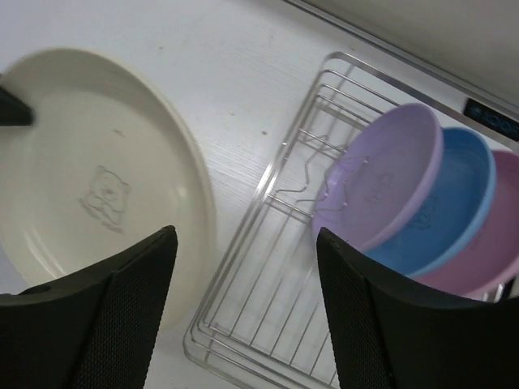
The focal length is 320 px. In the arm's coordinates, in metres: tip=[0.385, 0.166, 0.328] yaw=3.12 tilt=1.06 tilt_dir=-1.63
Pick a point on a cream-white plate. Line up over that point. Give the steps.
Cream-white plate: pixel (107, 169)
Spot straight below the gripper: (239, 247)
Gap right in the picture ~ -0.098 m
Gap up in the picture ~ 0.050 m
Picture right, in the arm's axes = (cos(yaw), sin(yaw)) = (cos(3.12), sin(3.12)) = (-1.000, 0.022)
Picture up, in the arm's axes = (-sin(yaw), cos(yaw)) = (-0.022, -1.000)
Move = gap right * picture right + gap up * picture up = -0.098 * (-1.000, 0.022) + 0.050 * (-0.022, -1.000) = (0.097, -0.052) m
Goal = tip + move = (0.385, 0.166) + (0.097, -0.052) = (0.482, 0.114) m
Length of the move = sqrt(0.097**2 + (-0.052)**2) = 0.110 m
Lined up already (within 0.02 m)? 0.110 >= 0.02, so no
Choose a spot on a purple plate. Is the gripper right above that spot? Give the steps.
Purple plate: pixel (381, 181)
Spot straight below the gripper: (239, 247)
Gap right in the picture ~ 0.162 m
Gap up in the picture ~ 0.075 m
Picture right, in the arm's axes = (cos(yaw), sin(yaw)) = (cos(3.12), sin(3.12)) = (-1.000, 0.022)
Picture up, in the arm's axes = (-sin(yaw), cos(yaw)) = (-0.022, -1.000)
Move = gap right * picture right + gap up * picture up = 0.162 * (-1.000, 0.022) + 0.075 * (-0.022, -1.000) = (-0.164, -0.071) m
Goal = tip + move = (0.385, 0.166) + (-0.164, -0.071) = (0.221, 0.095) m
Length of the move = sqrt((-0.164)**2 + (-0.071)**2) = 0.179 m
Lined up (within 0.02 m)? 0.179 >= 0.02, so no
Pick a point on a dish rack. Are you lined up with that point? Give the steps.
Dish rack: pixel (258, 332)
Spot straight below the gripper: (239, 247)
Gap right in the picture ~ 0.027 m
Gap up in the picture ~ -0.117 m
Picture right, in the arm's axes = (cos(yaw), sin(yaw)) = (cos(3.12), sin(3.12)) = (-1.000, 0.022)
Picture up, in the arm's axes = (-sin(yaw), cos(yaw)) = (-0.022, -1.000)
Move = gap right * picture right + gap up * picture up = 0.027 * (-1.000, 0.022) + (-0.117) * (-0.022, -1.000) = (-0.024, 0.118) m
Goal = tip + move = (0.385, 0.166) + (-0.024, 0.118) = (0.361, 0.284) m
Length of the move = sqrt((-0.024)**2 + 0.118**2) = 0.120 m
Lined up (within 0.02 m)? 0.120 >= 0.02, so no
